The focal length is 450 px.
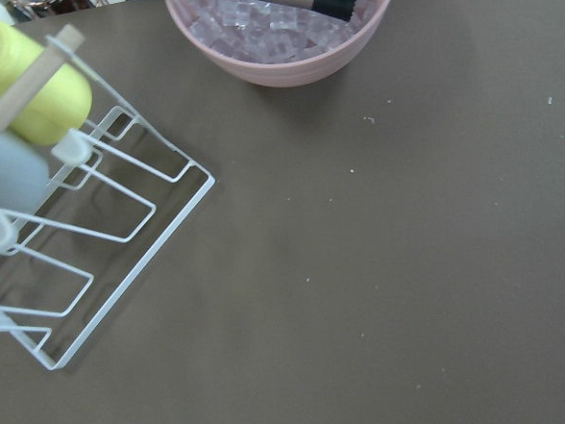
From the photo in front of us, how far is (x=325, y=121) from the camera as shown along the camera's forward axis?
0.431m

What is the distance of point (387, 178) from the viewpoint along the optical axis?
0.411 metres

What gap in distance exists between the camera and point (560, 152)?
0.397 metres

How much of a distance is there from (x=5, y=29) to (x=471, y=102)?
15.30 inches

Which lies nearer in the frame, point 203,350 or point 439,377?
point 439,377

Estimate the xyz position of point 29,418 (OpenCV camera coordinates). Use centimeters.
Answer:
(-22.5, 18.3, 40.0)

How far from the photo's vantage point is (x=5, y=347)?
0.417 m

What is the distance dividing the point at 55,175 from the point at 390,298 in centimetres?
34.1

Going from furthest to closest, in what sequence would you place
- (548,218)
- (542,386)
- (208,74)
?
1. (208,74)
2. (548,218)
3. (542,386)

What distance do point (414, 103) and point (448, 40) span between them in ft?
0.247

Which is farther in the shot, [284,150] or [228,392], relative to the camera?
[284,150]

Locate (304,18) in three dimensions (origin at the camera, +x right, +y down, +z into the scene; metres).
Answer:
(0.020, -0.174, 0.401)

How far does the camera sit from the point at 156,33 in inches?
18.85

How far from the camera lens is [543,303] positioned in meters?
0.370

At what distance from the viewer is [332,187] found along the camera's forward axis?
41.5cm

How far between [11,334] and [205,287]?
189 mm

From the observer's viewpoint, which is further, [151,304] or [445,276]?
[151,304]

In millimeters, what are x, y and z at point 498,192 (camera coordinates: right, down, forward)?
(192, -17, 396)

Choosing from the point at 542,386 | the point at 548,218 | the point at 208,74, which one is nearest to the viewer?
the point at 542,386

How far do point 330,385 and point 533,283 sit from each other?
0.630 feet

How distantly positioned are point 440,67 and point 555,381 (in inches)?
11.55

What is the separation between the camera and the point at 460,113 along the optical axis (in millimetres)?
417

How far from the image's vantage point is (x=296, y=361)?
383 mm
